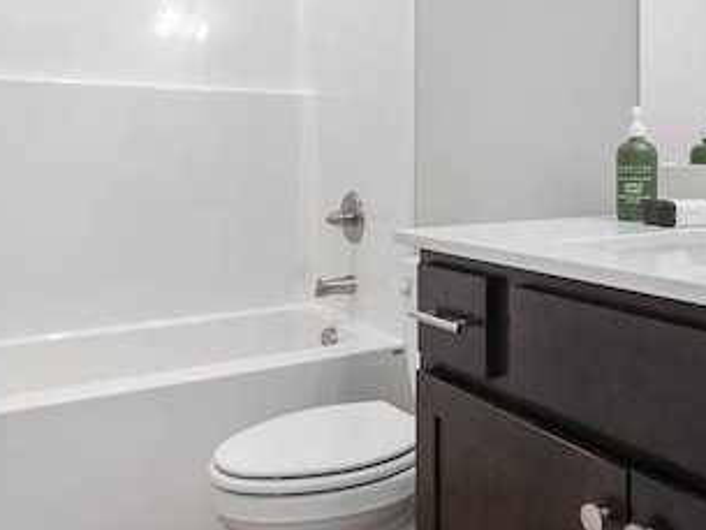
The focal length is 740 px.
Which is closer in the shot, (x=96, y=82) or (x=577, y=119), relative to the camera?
(x=577, y=119)

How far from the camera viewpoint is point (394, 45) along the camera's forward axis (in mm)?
2253

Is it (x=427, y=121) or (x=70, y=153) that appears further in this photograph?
(x=70, y=153)

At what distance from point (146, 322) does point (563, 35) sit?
1.76 m

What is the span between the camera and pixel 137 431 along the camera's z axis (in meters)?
2.03

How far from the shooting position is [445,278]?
1140 millimetres

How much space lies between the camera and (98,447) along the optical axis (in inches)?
78.4

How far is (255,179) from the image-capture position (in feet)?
9.27

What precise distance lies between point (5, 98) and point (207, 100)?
24.5 inches

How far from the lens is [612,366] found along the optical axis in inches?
32.5

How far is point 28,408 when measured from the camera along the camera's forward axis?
1913mm

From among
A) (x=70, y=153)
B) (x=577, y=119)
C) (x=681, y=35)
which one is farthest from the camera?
(x=70, y=153)

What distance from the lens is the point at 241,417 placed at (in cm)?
215

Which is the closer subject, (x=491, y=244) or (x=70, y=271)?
(x=491, y=244)

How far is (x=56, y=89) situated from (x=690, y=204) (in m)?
2.06

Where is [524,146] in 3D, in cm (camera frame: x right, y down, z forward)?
(43, -29, 177)

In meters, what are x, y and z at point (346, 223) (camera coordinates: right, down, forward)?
(-0.01, -0.15, 2.55)

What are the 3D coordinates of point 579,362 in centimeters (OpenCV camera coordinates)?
(27, 12, 88)

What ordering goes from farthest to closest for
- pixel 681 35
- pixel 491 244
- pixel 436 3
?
pixel 436 3 > pixel 681 35 > pixel 491 244

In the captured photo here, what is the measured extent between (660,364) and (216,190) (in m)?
2.20

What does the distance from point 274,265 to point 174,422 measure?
94 centimetres

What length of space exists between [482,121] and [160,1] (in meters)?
1.37

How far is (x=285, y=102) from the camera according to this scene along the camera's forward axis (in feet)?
9.32
